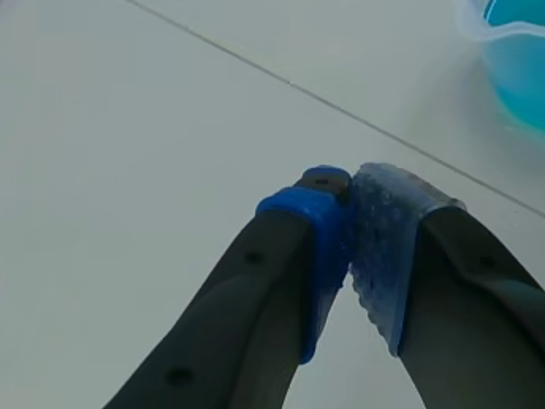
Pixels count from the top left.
Q: Which is nearer to the camera, would you say: the spot at pixel (517, 176) or the spot at pixel (228, 314)?
A: spot at pixel (228, 314)
Q: what is distance of the spot at pixel (536, 95) to the camera
Use meters.
A: 0.23
Q: Checking: how far is the spot at pixel (441, 68) from my camera right now in meters?
A: 0.28
Q: Please report the distance between the lens and the spot at pixel (222, 213). Use meters.
A: 0.30
Q: Distance between the spot at pixel (517, 176) and the spot at pixel (503, 221) please
Use meters.
A: 0.02
Q: Checking: how far is the spot at pixel (503, 221) from my camera right now in meters?
A: 0.25
Q: What is the Euclidean distance between the spot at pixel (447, 313) and the spot at pixel (222, 213) in meters?
A: 0.22
Q: If you stretched a string from the spot at pixel (441, 68) straight to the spot at pixel (536, 95), how long would it be in meters?
A: 0.06
